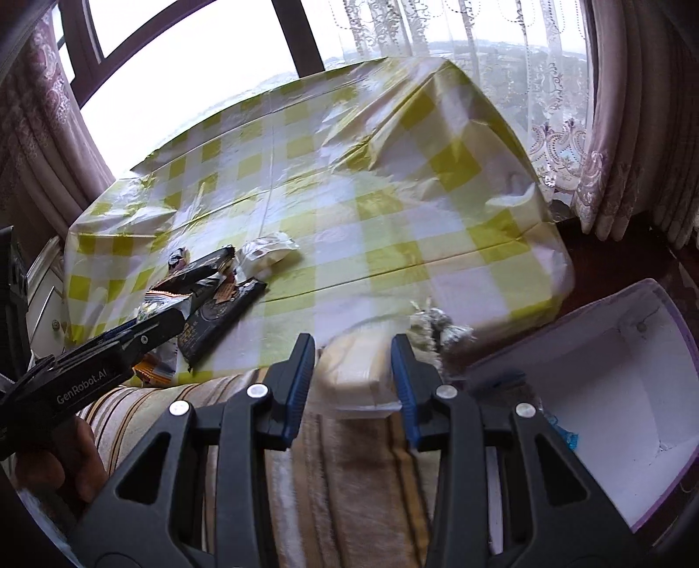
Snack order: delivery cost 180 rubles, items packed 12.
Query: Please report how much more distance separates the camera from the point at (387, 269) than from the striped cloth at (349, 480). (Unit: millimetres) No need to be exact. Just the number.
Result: 161
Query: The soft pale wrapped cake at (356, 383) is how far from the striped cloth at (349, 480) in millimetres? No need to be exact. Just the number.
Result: 59
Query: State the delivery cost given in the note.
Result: 180 rubles
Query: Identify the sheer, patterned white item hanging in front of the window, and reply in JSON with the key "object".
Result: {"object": "lace curtain"}
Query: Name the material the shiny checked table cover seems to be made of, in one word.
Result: Plastic
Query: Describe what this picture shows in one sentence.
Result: A gripper with two dark jaws holds a pale wrapped item in front of a table with a yellow and white checked cover, with wrappers on the table, an open white box to the right and curtained windows behind.
